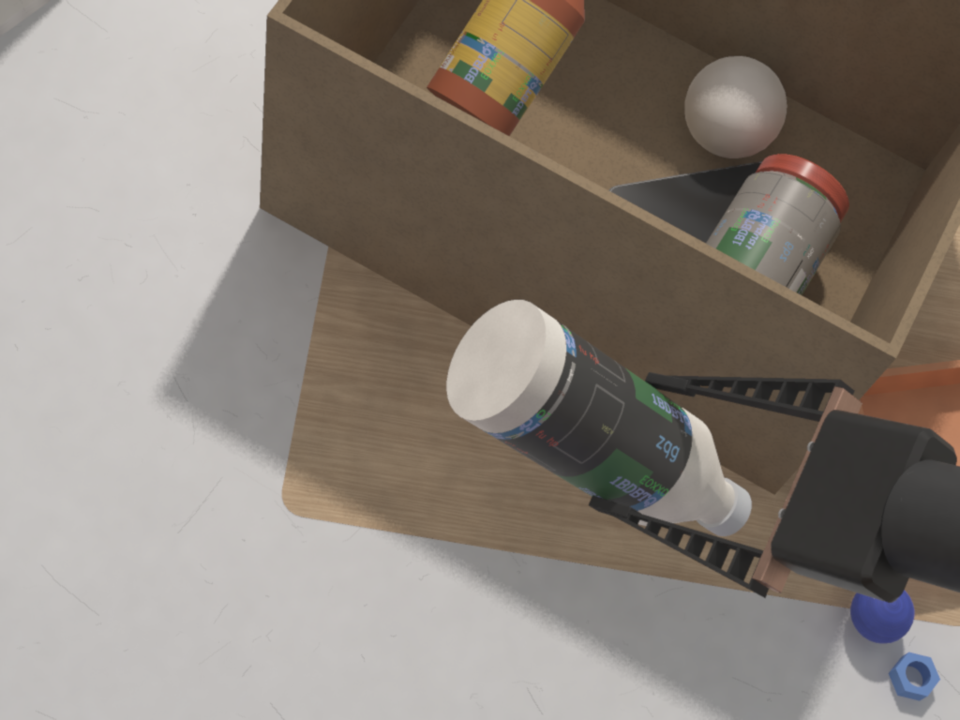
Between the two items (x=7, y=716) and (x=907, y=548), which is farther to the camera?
(x=7, y=716)

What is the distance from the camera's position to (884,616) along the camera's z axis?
1028mm

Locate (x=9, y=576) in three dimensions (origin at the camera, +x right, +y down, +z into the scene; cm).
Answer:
(-28.6, 13.2, 99.9)

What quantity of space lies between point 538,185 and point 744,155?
0.927 feet

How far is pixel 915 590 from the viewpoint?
3.538ft

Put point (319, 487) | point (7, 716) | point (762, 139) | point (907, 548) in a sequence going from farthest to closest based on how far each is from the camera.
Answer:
1. point (762, 139)
2. point (319, 487)
3. point (7, 716)
4. point (907, 548)

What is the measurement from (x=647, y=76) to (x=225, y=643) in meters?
0.521

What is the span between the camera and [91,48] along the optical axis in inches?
45.76

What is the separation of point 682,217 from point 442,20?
0.762 feet

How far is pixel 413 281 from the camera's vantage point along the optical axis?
1102 millimetres

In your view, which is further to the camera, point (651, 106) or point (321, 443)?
point (651, 106)

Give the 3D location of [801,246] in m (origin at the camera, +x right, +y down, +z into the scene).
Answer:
(0.211, -0.075, 1.078)

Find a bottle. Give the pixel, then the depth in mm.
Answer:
(590,419), 804 mm

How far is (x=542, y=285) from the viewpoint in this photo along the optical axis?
102.1cm

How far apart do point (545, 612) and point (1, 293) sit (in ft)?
1.347

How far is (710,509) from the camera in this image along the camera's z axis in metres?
0.885

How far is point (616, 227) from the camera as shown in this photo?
0.927 metres

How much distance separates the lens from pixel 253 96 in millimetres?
1165
